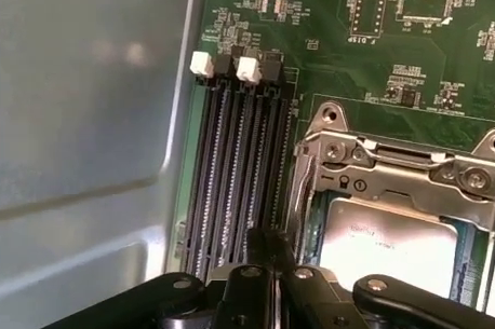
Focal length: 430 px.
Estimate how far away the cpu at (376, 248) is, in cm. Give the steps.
Real span ~ 4.2 cm
Opposite edges: (323, 239), (453, 263)
Apparent span = sqrt((453 - 323)**2 + (263 - 239)**2) = 132 px
Depth = focal length * real span / apparent span = 430 * 4.2 / 132 = 13.7 cm
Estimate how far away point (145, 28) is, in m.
0.16
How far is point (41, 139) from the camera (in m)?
0.12
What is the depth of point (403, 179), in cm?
14.1
